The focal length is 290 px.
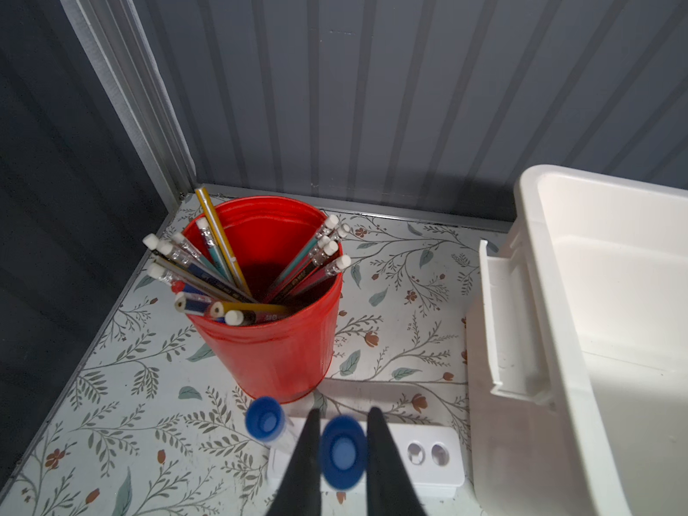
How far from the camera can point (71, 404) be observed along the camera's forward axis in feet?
0.868

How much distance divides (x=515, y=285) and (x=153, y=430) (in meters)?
0.316

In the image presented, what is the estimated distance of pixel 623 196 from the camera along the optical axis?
0.226m

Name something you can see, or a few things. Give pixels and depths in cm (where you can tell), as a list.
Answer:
- white test-tube rack [422, 458]: 21.8 cm
- blue-capped clear test tube [343, 453]

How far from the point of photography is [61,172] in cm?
28.9

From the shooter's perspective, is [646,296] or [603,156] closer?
[646,296]

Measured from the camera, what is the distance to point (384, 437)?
75mm

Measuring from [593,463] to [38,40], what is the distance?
47.1 cm

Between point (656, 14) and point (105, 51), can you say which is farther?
point (105, 51)

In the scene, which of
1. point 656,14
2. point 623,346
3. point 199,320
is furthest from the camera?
point 623,346

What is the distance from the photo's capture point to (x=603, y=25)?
280 millimetres

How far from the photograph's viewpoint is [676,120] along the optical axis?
33.5 centimetres

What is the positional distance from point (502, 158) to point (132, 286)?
48.7 centimetres

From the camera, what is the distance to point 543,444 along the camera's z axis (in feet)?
0.512

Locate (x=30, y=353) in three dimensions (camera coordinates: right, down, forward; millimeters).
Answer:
(-297, 85, 276)

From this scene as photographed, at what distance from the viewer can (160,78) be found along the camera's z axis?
0.359 meters

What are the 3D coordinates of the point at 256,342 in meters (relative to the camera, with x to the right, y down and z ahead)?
(-0.051, 0.047, 0.172)

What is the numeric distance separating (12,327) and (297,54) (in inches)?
14.56
